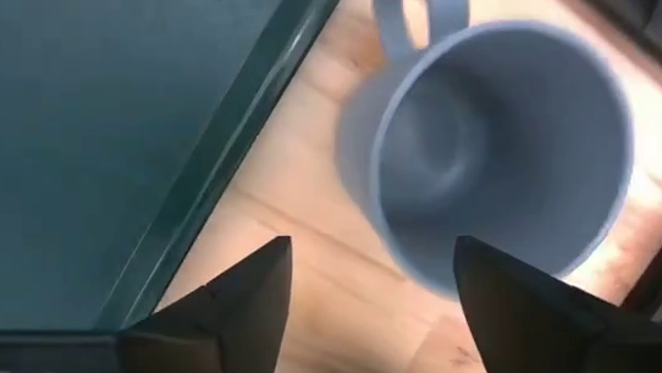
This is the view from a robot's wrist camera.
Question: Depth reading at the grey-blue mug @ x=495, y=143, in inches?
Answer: About 7.5 inches.

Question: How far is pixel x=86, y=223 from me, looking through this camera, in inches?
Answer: About 7.5 inches.

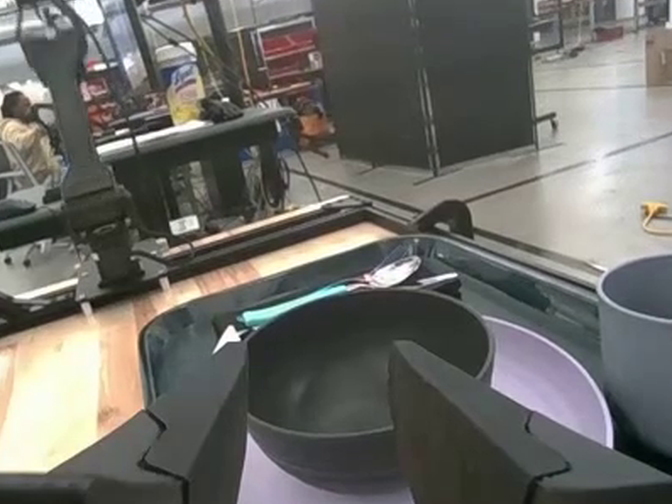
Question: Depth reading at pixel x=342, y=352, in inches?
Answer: About 14.9 inches.

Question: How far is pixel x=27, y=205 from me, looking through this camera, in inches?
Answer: About 46.7 inches.

